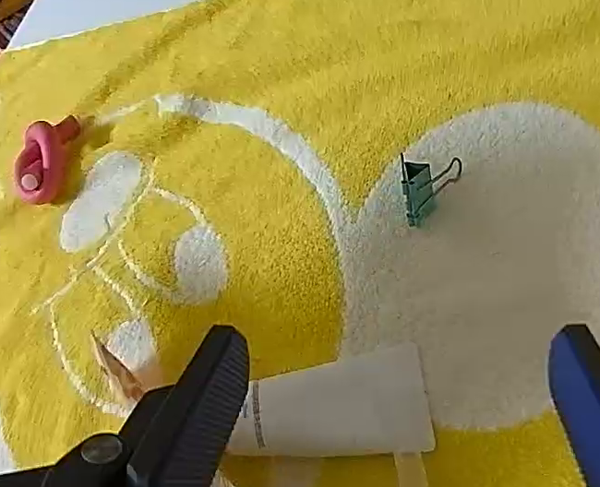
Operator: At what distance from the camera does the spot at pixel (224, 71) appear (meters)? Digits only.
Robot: 0.348
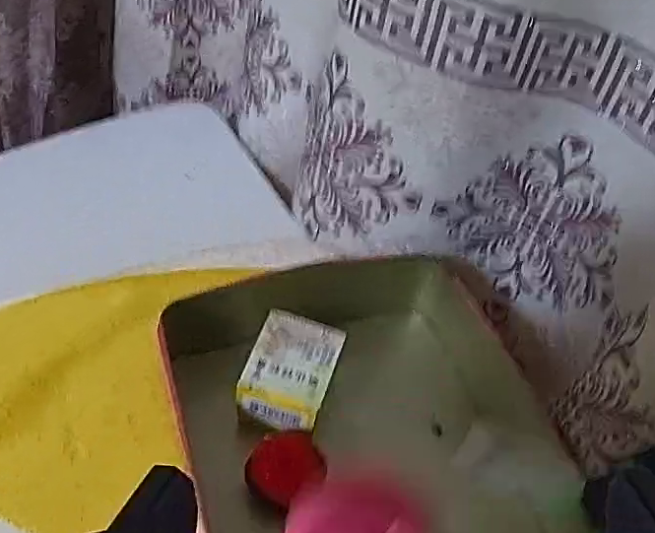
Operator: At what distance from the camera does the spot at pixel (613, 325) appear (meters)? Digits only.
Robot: 0.332
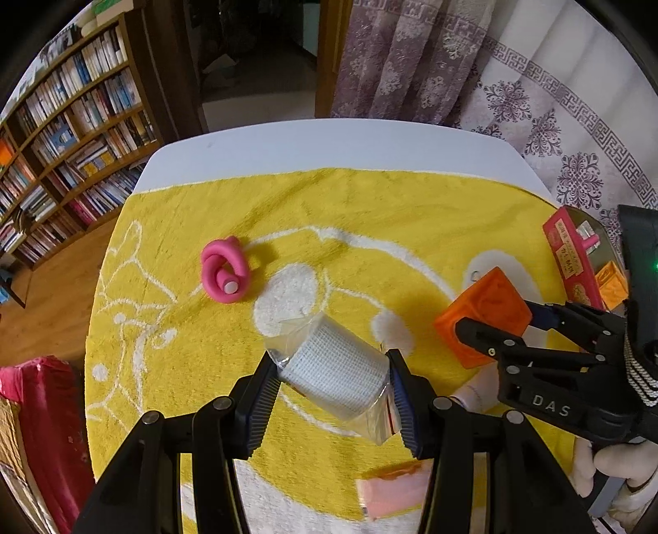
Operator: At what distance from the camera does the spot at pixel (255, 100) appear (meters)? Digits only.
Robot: 1.596
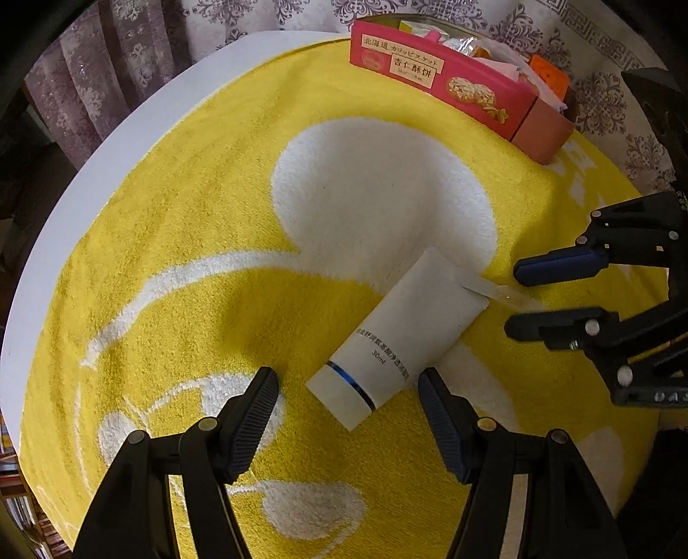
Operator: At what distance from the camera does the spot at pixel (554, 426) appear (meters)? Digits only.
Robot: 0.115
